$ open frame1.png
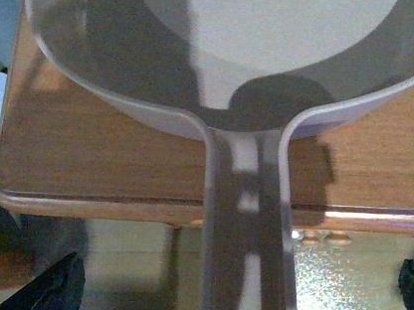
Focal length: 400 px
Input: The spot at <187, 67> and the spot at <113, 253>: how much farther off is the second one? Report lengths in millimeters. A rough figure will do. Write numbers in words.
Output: four hundred eighty millimetres
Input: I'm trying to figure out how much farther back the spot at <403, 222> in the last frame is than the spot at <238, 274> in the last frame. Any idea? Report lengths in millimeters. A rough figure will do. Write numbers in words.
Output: seventy-five millimetres
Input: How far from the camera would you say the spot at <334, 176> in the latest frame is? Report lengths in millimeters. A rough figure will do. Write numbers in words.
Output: two hundred eight millimetres
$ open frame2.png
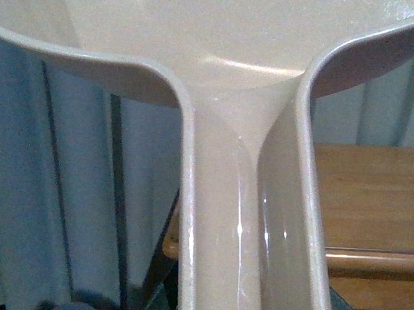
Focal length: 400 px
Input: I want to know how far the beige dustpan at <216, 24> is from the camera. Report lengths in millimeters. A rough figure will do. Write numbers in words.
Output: one hundred seventy-eight millimetres
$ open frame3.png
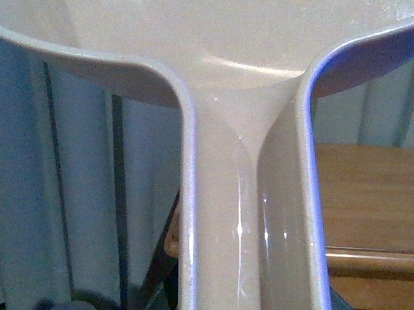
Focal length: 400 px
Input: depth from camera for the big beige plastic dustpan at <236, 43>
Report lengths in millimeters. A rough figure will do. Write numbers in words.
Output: one hundred seventy-four millimetres
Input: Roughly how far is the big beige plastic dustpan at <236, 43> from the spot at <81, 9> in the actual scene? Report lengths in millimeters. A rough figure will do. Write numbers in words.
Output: seventy-four millimetres
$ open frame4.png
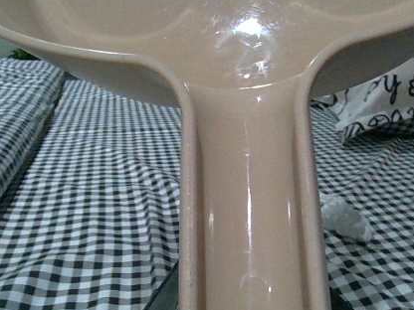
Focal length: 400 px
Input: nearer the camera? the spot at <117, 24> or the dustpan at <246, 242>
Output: the dustpan at <246, 242>
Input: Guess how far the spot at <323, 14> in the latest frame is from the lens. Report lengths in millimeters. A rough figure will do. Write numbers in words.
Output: one hundred sixty-six millimetres
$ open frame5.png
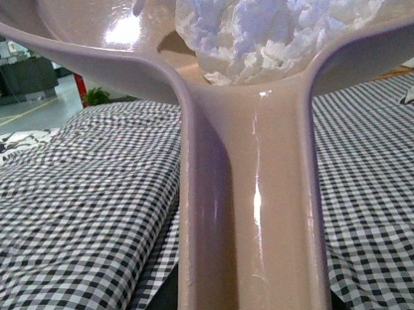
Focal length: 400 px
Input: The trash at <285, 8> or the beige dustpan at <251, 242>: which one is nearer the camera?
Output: the beige dustpan
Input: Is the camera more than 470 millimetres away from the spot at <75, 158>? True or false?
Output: true
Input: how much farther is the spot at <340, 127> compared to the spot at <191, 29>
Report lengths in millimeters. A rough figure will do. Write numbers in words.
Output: one thousand ten millimetres
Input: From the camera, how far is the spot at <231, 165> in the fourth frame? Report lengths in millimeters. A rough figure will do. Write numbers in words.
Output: ninety-four millimetres
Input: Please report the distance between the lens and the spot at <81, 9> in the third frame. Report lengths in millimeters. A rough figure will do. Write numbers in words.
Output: one hundred eighty-seven millimetres
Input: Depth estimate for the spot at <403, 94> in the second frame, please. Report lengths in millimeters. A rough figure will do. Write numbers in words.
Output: eight hundred thirty millimetres
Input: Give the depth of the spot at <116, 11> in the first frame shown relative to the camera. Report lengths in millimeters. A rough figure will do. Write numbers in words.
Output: two hundred forty-four millimetres
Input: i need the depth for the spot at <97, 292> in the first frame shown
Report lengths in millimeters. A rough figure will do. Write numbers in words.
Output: six hundred ninety-six millimetres
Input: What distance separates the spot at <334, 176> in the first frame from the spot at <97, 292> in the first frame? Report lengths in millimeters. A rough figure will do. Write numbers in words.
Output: six hundred three millimetres
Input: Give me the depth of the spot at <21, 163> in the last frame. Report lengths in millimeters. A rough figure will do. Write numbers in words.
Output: one thousand forty millimetres
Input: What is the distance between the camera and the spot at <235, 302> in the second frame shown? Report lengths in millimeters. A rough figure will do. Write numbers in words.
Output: eighty-four millimetres
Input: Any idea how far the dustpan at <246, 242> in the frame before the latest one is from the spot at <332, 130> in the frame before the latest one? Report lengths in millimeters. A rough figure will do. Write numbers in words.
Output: one thousand nine millimetres
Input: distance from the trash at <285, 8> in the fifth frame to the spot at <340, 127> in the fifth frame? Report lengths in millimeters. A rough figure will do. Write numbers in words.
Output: one thousand eighty millimetres
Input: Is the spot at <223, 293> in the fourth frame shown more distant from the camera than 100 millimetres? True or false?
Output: false
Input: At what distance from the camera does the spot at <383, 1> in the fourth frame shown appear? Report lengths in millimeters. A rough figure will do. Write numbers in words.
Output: one hundred sixty-four millimetres
